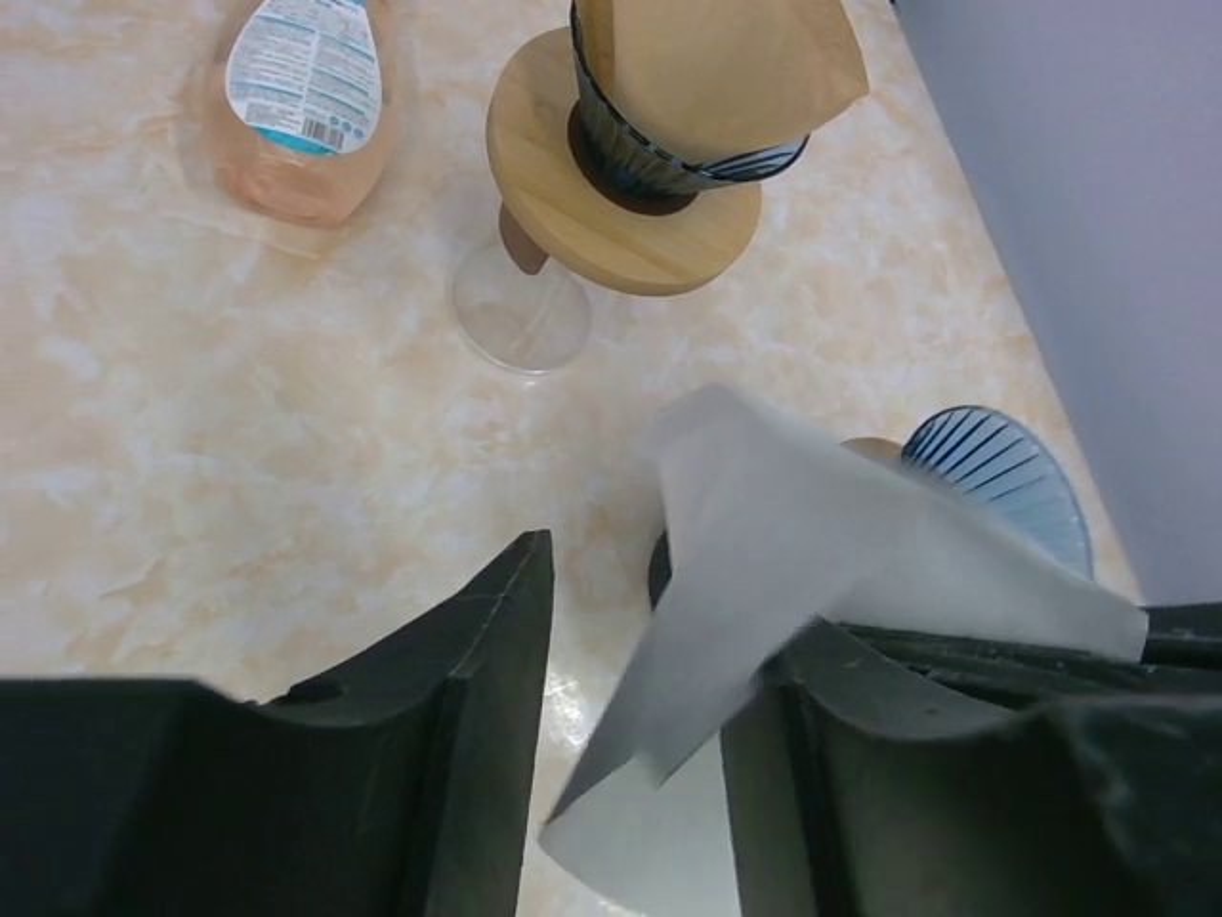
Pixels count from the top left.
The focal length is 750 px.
the dark ribbed dripper - width (inches) ... 1.2
nearer to lens (the dark ribbed dripper / the peach bottle) ... dark ribbed dripper
point-to-point distance the dark ribbed dripper at pixel (1005, 478)–the peach bottle at pixel (296, 96) (inches) ... 14.0
